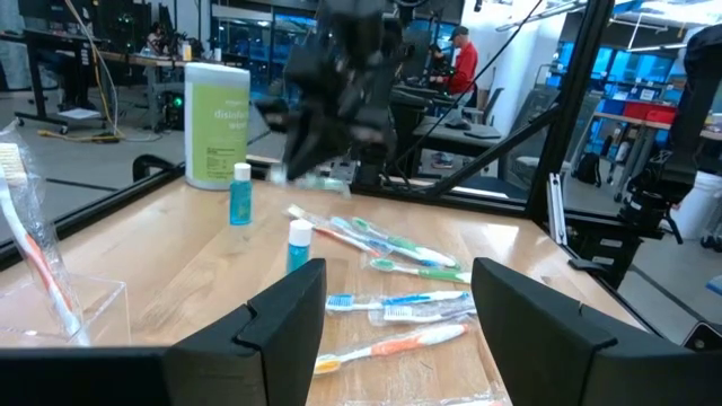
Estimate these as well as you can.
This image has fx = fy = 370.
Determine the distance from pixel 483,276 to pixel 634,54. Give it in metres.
5.761
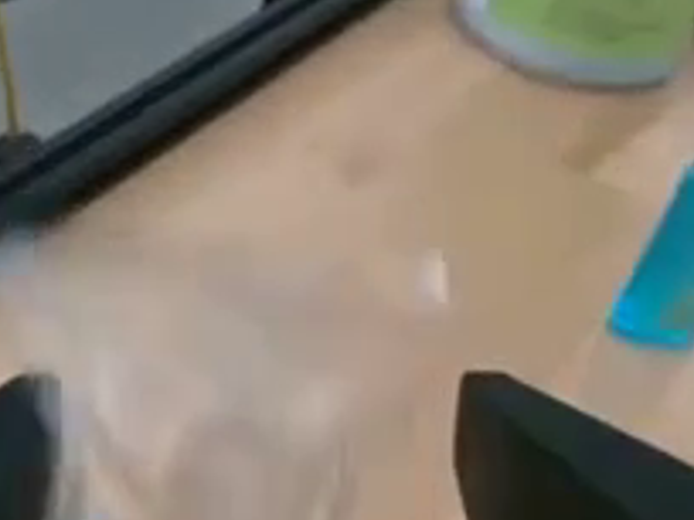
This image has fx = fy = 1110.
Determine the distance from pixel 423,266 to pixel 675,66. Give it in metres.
0.176
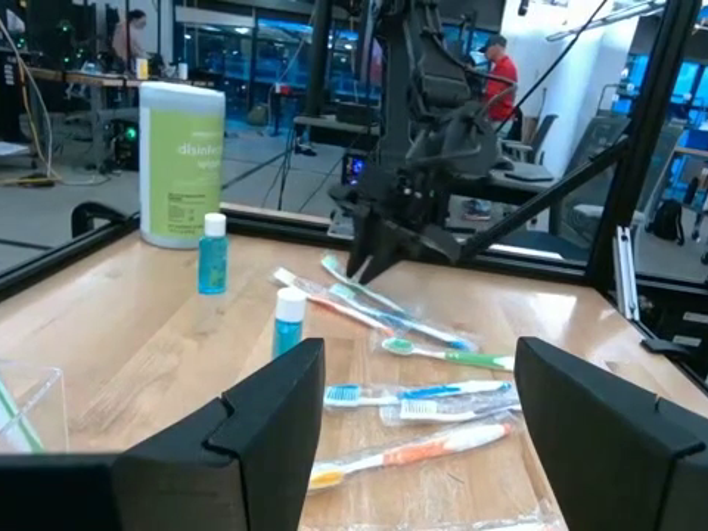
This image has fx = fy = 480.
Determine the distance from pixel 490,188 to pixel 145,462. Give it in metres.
1.300
